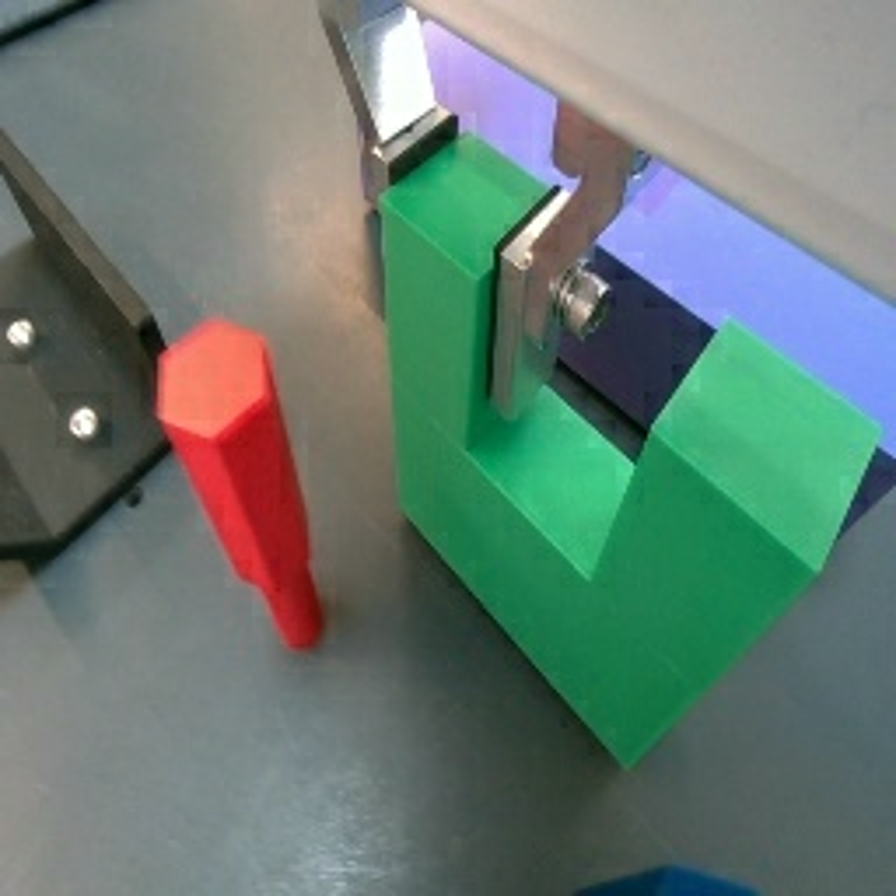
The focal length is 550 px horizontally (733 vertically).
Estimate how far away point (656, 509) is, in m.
0.108
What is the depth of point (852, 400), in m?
0.167
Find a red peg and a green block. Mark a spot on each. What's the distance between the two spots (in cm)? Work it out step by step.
Red peg: at (218, 407), depth ≈ 10.2 cm
Green block: at (631, 586), depth ≈ 12.5 cm
Difference in the image plane ≈ 9.0 cm
Depth difference = 12.5 - 10.2 = 2.3 cm
Distance = √(difference in the image plane² + depth difference²) = √(9.0² + 2.3²) = 9.3 cm
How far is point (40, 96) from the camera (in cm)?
31.1
